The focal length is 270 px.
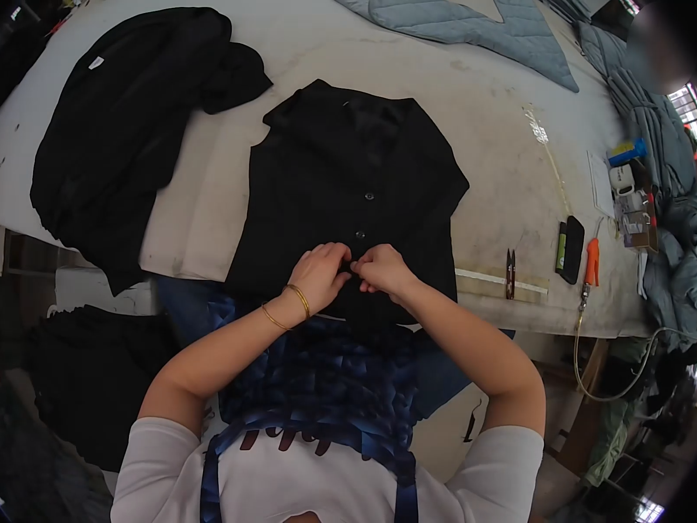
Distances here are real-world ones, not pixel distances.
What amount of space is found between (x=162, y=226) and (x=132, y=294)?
21.9 centimetres

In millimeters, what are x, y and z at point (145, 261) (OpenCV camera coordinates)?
(-373, -1, 390)

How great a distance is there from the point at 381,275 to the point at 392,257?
0.034m

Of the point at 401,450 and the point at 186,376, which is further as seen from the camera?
the point at 186,376

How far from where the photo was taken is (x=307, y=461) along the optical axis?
0.191 metres

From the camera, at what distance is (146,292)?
47.2cm

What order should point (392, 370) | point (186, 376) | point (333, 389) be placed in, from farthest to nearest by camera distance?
1. point (392, 370)
2. point (333, 389)
3. point (186, 376)

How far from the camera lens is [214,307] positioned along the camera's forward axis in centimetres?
44.7

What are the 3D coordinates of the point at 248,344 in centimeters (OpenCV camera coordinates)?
(-12.9, 10.8, 32.1)

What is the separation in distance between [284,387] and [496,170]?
595 mm

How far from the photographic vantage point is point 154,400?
0.224 meters

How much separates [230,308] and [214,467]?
33.7 cm

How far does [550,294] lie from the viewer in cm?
49.1

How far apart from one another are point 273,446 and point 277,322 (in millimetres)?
169

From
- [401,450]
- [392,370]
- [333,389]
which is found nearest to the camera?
[401,450]

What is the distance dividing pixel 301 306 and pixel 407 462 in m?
0.237

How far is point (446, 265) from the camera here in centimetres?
44.9

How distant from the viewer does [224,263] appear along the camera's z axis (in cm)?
41.4

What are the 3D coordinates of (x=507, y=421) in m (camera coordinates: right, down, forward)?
(0.177, 0.172, 0.215)

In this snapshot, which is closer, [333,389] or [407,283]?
[407,283]

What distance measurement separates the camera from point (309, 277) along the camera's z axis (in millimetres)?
368

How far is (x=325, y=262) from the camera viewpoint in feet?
1.253

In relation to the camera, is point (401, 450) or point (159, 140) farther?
point (159, 140)
